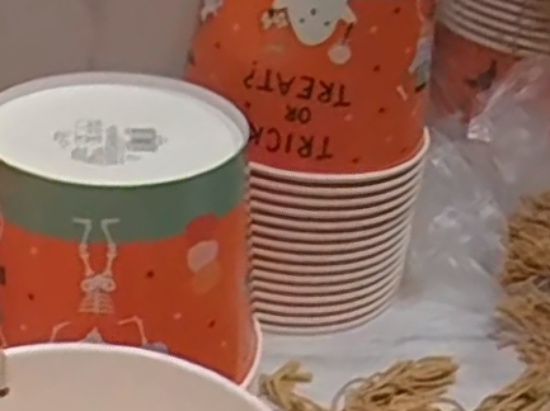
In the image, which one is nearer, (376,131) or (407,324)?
(376,131)

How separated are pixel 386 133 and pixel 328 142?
0.04m

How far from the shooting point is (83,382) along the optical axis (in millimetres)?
325

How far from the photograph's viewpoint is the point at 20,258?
1.310 ft

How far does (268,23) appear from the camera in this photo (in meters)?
0.48

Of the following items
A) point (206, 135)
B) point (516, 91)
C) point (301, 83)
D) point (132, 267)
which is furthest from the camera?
point (516, 91)

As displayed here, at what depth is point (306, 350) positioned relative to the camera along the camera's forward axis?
0.55 m

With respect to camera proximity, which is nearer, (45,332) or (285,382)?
(45,332)

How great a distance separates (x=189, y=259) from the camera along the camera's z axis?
40.9 centimetres

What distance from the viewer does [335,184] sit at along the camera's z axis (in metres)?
0.52

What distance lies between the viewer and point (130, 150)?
431 millimetres

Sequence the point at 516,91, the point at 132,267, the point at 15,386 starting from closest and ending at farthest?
the point at 15,386 < the point at 132,267 < the point at 516,91

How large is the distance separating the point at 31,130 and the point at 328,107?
16.4cm

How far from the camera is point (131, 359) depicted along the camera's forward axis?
0.32 m

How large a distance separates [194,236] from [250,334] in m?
0.11

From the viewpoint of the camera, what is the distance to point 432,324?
0.59 m

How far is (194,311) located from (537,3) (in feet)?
1.29

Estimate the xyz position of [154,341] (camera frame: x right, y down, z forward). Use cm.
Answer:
(-5.5, 6.3, 41.0)

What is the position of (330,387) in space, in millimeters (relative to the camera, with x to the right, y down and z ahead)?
(33, 106, 523)

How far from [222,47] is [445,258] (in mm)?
207

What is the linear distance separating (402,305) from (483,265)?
61mm

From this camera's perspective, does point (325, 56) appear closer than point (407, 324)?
Yes

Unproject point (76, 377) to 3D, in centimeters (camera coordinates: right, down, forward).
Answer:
(-7.2, 6.2, 32.4)
